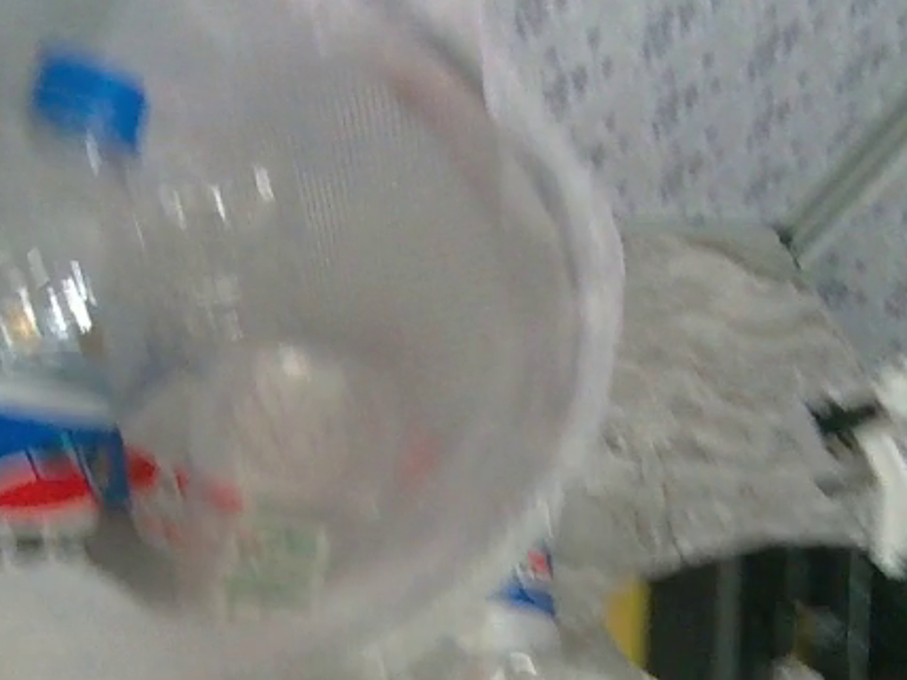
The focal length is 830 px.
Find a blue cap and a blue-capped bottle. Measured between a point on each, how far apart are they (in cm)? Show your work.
Blue cap: at (83, 98), depth ~ 22.1 cm
Blue-capped bottle: at (5, 390), depth ~ 23.0 cm
Difference across the image ~ 8.2 cm
Depth difference = 23.0 - 22.1 = 0.9 cm
Distance = sqrt(difference across the image**2 + depth difference**2) = sqrt(8.2**2 + 0.9**2) = 8.2 cm
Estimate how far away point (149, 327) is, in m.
0.258
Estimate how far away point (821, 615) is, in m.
0.296
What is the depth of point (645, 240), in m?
0.747
